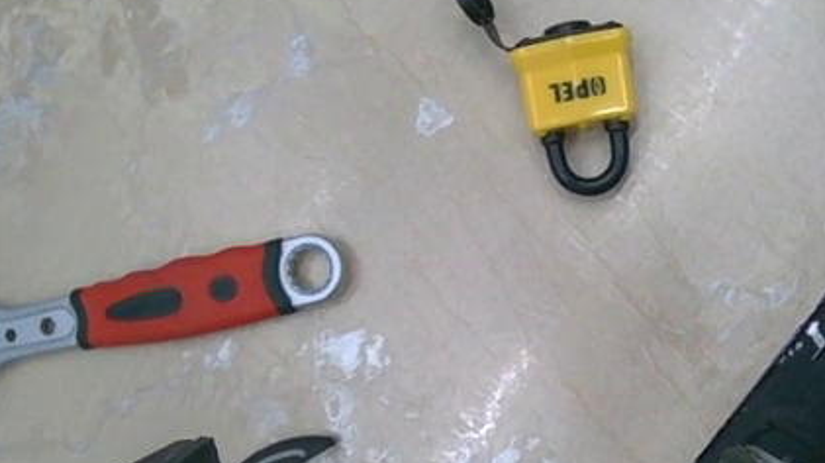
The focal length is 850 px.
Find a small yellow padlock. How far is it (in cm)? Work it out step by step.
Location: (569, 61)
Edges: (522, 86), (626, 28)
Apparent span = √((626 - 522)² + (86 - 28)²) = 119 px
True span ≈ 4.6 cm
Depth = focal length × true span / apparent span = 850 × 4.6 / 119 = 32.9 cm
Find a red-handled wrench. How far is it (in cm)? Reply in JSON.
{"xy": [218, 291], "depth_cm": 37.4}
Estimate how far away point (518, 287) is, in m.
0.36
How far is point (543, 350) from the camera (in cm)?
36.4
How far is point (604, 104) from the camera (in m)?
0.33
